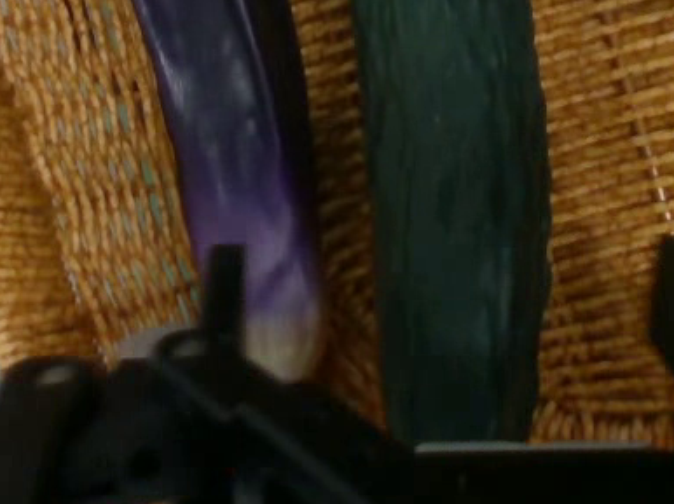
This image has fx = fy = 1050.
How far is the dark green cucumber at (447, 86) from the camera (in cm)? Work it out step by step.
Physical size ≈ 3.3 cm
Edges: (363, 97), (539, 76)
Size in the image = √((539 - 363)² + (97 - 76)²) = 177 px
Distance = focal length × physical size / size in the image = 1050 × 3.3 / 177 = 19.6 cm
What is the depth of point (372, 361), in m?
0.261
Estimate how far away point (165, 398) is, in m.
0.135
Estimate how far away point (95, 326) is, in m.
0.239
